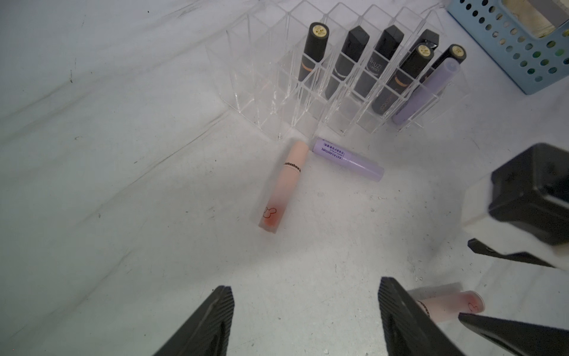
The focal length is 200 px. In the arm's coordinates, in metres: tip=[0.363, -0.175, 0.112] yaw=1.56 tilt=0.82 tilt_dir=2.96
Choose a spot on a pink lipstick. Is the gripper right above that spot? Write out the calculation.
Pink lipstick: pixel (282, 188)
Going straight down, the gripper lands at: (276, 273)
Error right in the picture ≈ 0.003 m
Error up in the picture ≈ 0.072 m
Picture right, in the arm's axes = (cos(yaw), sin(yaw)) = (cos(1.56), sin(1.56)) = (0.011, 1.000)
Picture up, in the arm's axes = (-sin(yaw), cos(yaw)) = (-1.000, 0.011)
Move = error right · picture right + error up · picture up = 0.003 · (0.011, 1.000) + 0.072 · (-1.000, 0.011) = (-0.072, 0.004) m
Target = tip + move = (0.363, -0.175) + (-0.072, 0.004) = (0.291, -0.171) m
Length of the move = √((-0.072)² + 0.004²) = 0.072 m
Lined up (within 0.02 m)? 0.072 ≥ 0.02, so no
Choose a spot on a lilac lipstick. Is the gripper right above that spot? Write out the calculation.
Lilac lipstick: pixel (348, 159)
Going straight down, the gripper lands at: (276, 273)
Error right in the picture ≈ 0.073 m
Error up in the picture ≈ 0.104 m
Picture right, in the arm's axes = (cos(yaw), sin(yaw)) = (cos(1.56), sin(1.56)) = (0.011, 1.000)
Picture up, in the arm's axes = (-sin(yaw), cos(yaw)) = (-1.000, 0.011)
Move = error right · picture right + error up · picture up = 0.073 · (0.011, 1.000) + 0.104 · (-1.000, 0.011) = (-0.103, 0.074) m
Target = tip + move = (0.363, -0.175) + (-0.103, 0.074) = (0.260, -0.101) m
Length of the move = √((-0.103)² + 0.074²) = 0.127 m
Lined up (within 0.02 m)? 0.127 ≥ 0.02, so no
